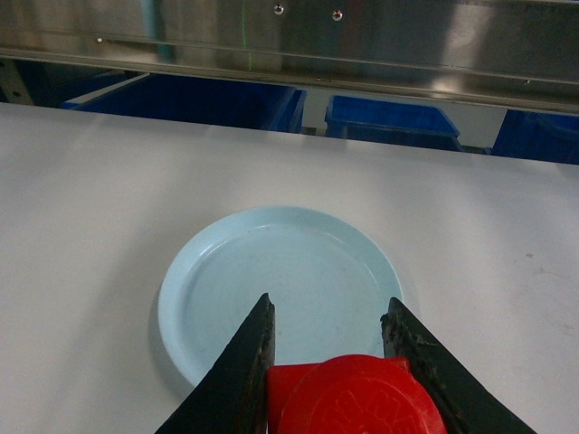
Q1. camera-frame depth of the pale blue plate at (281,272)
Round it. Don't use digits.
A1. Twelve inches.

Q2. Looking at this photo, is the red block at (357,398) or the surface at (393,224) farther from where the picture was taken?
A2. The surface at (393,224).

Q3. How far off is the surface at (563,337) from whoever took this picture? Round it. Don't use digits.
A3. Eleven inches.

